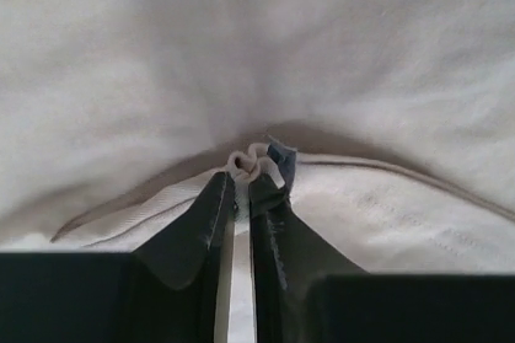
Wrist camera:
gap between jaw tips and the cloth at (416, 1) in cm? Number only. 7.2
